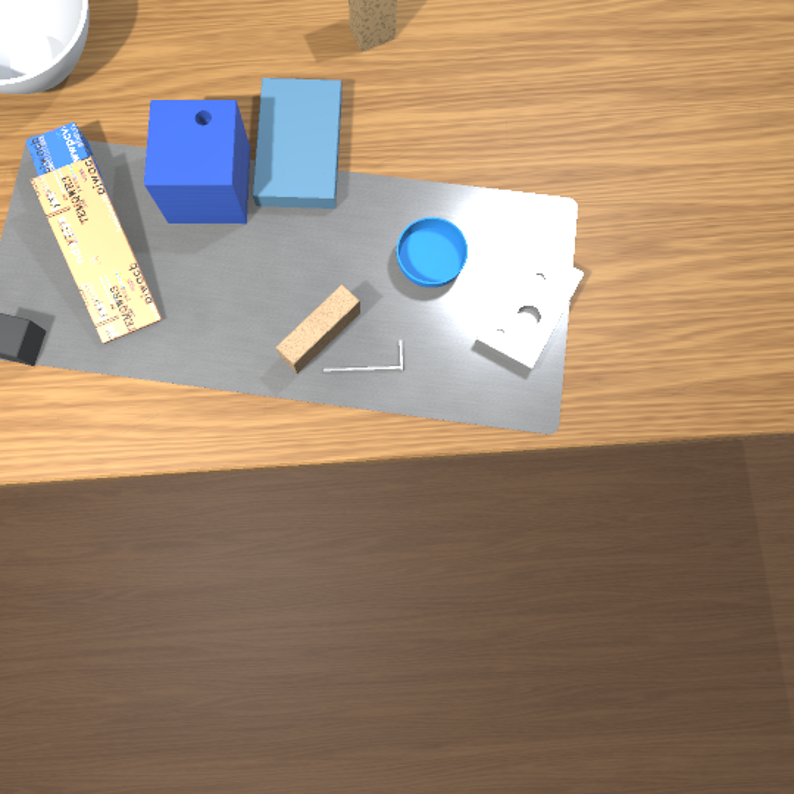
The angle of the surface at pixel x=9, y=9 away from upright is 37 deg.
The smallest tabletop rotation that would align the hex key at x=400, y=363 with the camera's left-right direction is 2 deg.
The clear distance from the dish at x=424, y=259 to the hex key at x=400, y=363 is 5 centimeters.
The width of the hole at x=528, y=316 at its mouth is 2 centimeters.
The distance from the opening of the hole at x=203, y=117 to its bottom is 1 centimeter.
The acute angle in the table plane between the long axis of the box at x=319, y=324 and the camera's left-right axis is 46 deg.
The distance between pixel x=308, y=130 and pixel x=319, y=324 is 18 centimeters.
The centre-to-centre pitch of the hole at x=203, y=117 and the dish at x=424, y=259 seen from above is 20 centimeters.
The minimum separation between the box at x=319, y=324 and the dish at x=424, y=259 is 5 centimeters.
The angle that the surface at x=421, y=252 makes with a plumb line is 90 deg.
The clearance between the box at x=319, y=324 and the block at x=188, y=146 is 11 centimeters.
